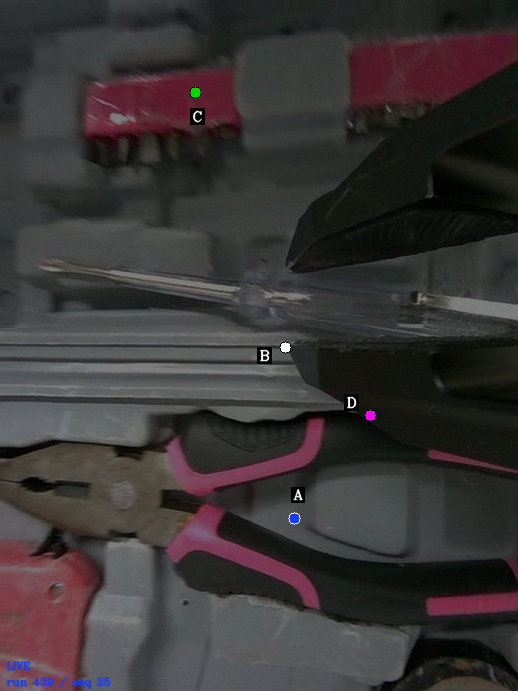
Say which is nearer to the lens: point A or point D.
point D
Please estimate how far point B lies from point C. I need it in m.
0.075
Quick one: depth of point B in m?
0.113
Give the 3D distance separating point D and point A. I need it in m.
0.068
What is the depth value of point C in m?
0.117
